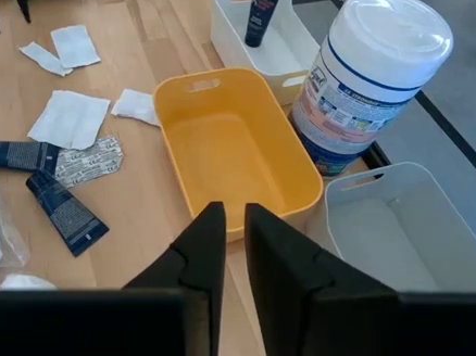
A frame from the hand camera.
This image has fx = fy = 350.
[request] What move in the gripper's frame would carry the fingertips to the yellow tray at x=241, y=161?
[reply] Right: 3.7cm / down: 11.2cm / forward: 34.0cm.
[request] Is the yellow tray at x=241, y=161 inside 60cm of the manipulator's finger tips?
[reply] Yes.
